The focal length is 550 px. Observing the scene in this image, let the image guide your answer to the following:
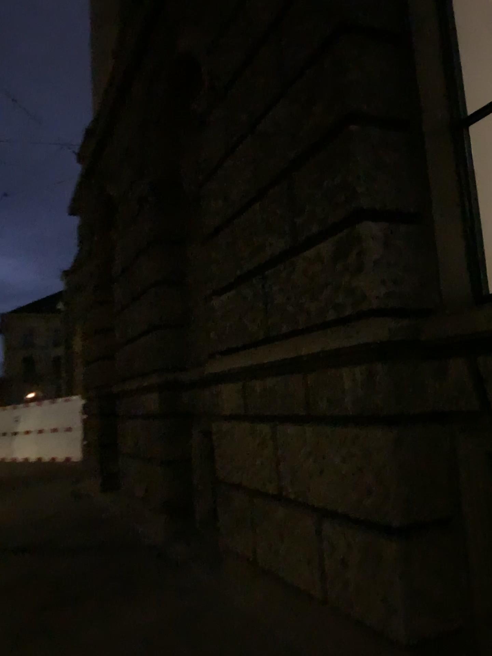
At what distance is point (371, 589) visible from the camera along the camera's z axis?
2.62 m

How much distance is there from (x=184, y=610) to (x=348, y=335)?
96.6 inches

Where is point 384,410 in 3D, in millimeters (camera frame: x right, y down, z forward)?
(683, 436, 2686)

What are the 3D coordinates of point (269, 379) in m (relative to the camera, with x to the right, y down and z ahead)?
(0.16, 0.38, 3.55)

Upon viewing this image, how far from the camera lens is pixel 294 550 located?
3.32 meters

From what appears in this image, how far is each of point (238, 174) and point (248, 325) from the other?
44.6 inches

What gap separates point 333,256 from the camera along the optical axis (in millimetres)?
3000

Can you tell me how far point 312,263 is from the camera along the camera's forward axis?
10.4 ft

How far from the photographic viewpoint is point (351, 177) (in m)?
2.88

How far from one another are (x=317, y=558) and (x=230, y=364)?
1.53 metres

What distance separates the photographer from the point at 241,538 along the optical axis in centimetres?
408

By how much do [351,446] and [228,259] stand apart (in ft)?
6.27

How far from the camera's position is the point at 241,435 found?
13.3 feet

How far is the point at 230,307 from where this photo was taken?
4.18 meters

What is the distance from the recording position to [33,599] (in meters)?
4.29

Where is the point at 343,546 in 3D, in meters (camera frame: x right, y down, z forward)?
(0.52, 1.18, 2.88)
